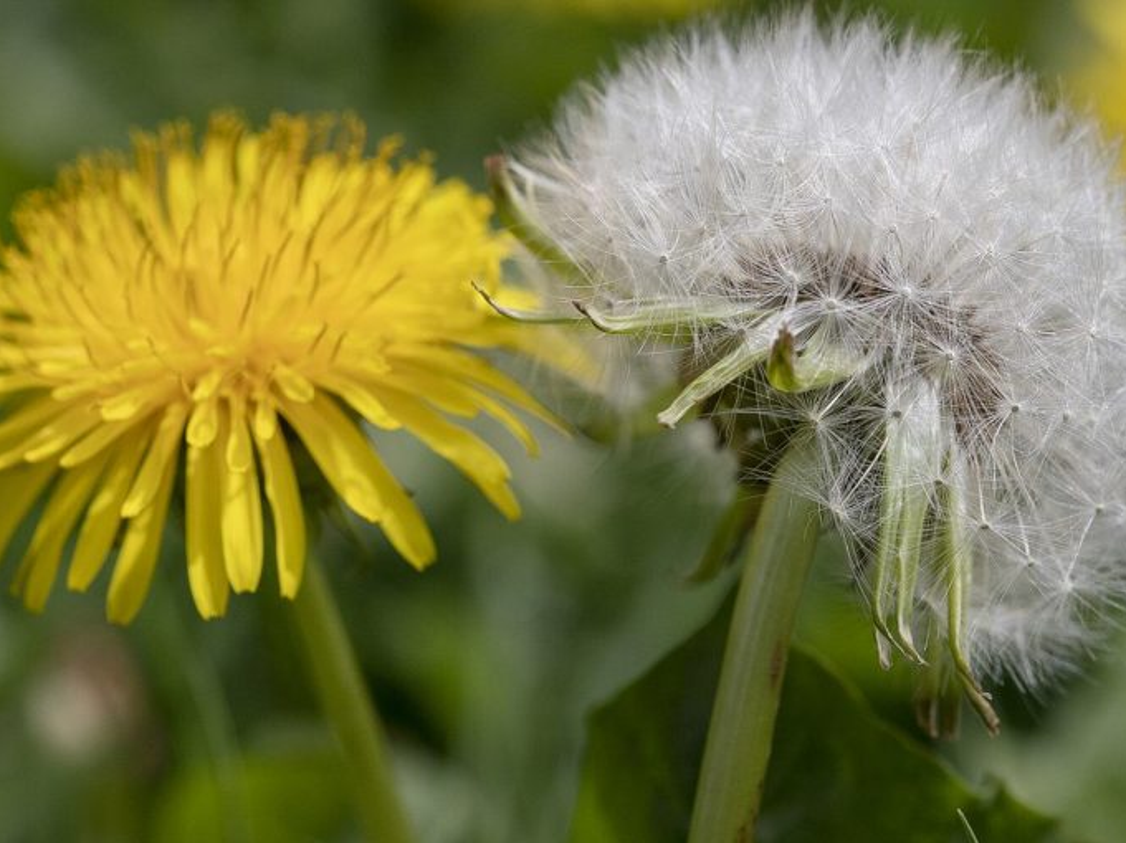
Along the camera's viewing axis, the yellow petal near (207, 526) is 0.152 m out.
